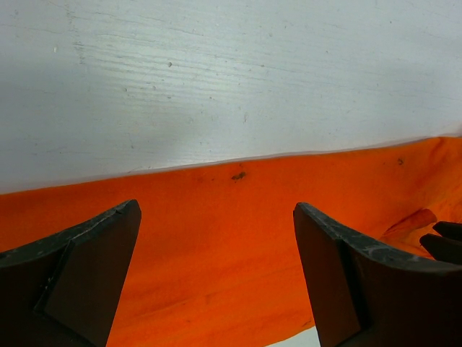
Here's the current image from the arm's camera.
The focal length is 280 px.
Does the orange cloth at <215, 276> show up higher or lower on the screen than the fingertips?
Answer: lower
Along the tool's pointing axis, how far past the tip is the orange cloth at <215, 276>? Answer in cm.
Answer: 0.8 cm
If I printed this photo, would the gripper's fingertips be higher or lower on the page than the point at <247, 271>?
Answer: higher
